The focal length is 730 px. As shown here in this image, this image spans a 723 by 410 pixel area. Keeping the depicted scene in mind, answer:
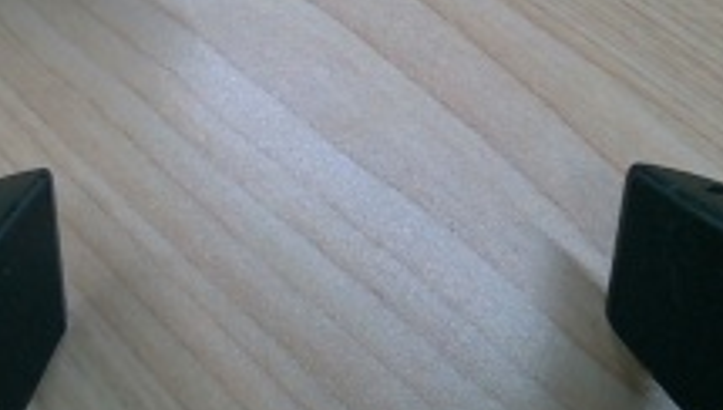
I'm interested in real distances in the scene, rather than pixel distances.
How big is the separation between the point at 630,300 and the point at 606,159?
3.6 cm

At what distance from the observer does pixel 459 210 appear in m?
0.11

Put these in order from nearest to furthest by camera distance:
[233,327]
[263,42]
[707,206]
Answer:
[707,206], [233,327], [263,42]

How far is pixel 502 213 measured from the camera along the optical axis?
11.5 cm

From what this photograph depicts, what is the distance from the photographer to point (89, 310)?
0.10 meters

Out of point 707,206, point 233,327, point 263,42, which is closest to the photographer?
point 707,206

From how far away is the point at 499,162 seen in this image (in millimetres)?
119

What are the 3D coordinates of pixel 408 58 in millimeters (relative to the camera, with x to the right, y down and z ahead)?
(8, -25, 125)

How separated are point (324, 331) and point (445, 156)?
3.5 cm

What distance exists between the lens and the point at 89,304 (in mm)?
100

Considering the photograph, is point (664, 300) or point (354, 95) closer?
point (664, 300)

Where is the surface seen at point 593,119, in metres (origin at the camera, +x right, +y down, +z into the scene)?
(0.038, -0.014, 0.124)

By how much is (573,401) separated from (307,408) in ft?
0.12

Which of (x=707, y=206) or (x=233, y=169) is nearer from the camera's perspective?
(x=707, y=206)

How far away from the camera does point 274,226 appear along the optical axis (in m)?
0.11

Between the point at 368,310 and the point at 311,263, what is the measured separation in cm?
1.1

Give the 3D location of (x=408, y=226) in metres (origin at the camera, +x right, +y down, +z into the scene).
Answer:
(0.007, 0.003, 0.112)

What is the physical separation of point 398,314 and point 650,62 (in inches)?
2.56

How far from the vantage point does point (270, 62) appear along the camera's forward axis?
12.1 centimetres

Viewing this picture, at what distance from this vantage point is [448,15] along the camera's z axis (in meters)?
0.13

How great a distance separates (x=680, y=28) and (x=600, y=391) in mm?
68

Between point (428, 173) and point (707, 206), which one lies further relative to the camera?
point (428, 173)

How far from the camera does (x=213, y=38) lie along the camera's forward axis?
0.400 ft
